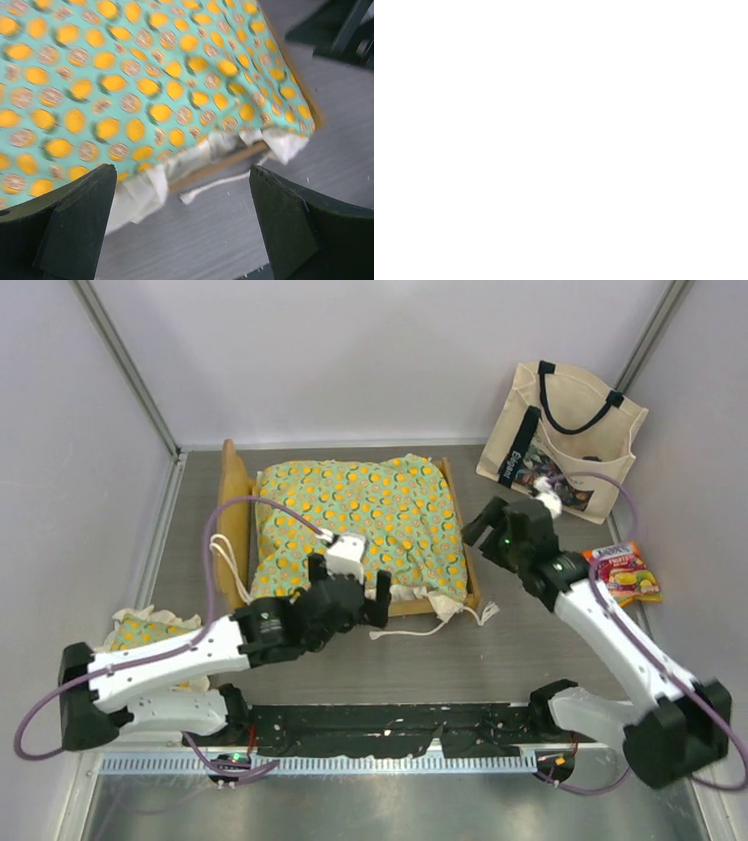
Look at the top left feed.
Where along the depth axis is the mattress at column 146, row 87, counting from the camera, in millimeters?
246
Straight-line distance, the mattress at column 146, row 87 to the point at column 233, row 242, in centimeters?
28.4
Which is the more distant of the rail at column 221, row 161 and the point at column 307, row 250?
rail at column 221, row 161
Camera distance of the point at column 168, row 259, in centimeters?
35.1
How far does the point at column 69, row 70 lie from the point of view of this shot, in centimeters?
23.3
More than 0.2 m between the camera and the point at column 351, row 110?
yes
